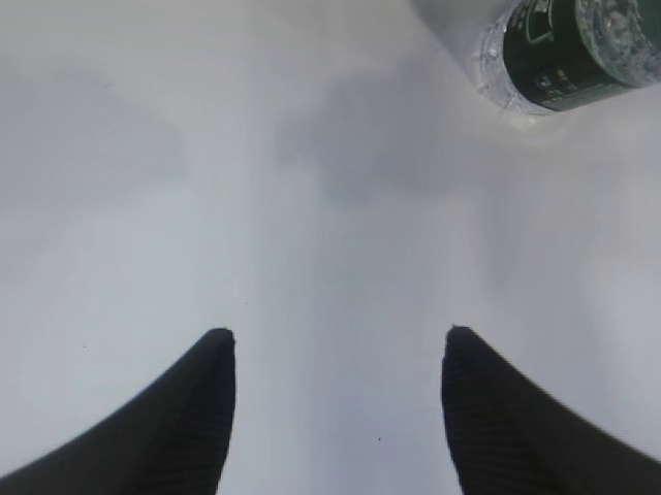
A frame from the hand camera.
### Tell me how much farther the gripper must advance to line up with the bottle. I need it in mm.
111 mm

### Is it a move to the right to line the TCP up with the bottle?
yes

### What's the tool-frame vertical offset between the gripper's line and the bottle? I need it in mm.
up 65 mm

